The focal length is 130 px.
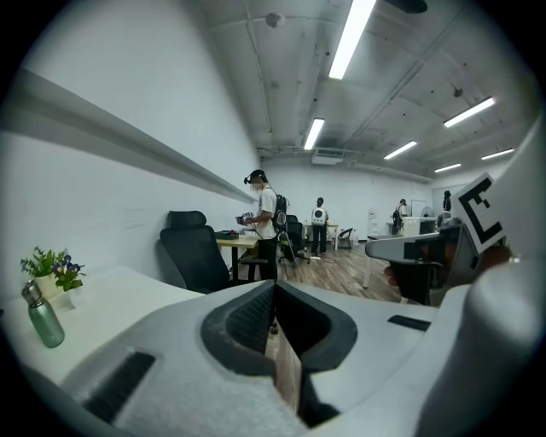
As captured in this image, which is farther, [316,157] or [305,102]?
[316,157]

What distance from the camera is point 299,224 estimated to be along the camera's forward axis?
7.505ft

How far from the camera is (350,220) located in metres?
4.092

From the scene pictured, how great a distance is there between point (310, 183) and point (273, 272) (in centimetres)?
362.0

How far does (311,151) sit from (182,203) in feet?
13.620

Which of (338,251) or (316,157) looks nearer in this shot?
(338,251)

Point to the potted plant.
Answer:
[51,266]

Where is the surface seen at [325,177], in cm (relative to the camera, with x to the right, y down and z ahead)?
(184.5, -138.6, 422.6)

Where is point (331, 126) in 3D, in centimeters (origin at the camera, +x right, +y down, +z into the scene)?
(152.1, -235.8, 277.0)

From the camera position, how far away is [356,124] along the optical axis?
2.524 metres

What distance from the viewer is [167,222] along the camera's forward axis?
0.864 metres

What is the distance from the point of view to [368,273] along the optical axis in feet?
5.071

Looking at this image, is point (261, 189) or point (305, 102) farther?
point (305, 102)

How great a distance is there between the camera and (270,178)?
14.556 ft

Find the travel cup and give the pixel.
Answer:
[43,314]

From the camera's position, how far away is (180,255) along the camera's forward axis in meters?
0.788

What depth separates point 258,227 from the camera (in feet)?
4.869

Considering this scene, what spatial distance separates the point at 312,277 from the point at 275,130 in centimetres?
351.6

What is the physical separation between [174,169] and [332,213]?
14.286 feet
